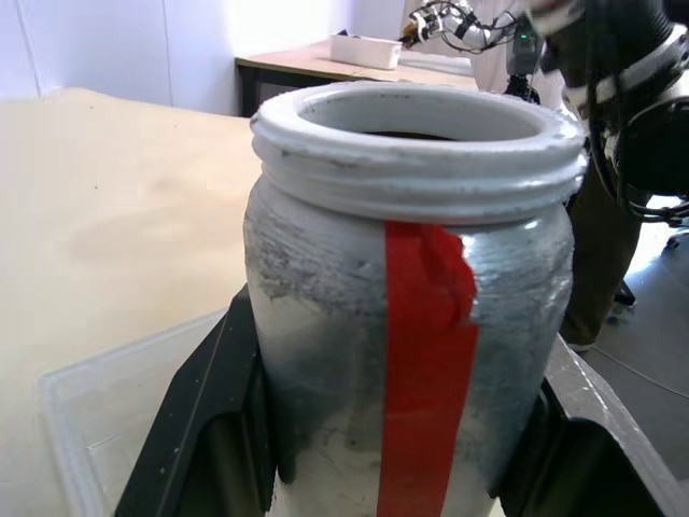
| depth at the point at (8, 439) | 19.4 cm |
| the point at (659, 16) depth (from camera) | 24.8 cm |
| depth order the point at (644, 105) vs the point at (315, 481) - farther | The point at (644, 105) |
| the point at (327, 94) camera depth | 6.5 cm |
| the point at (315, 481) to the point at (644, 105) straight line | 30.8 cm |
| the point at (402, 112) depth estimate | 6.9 cm |
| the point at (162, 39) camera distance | 85.8 cm |
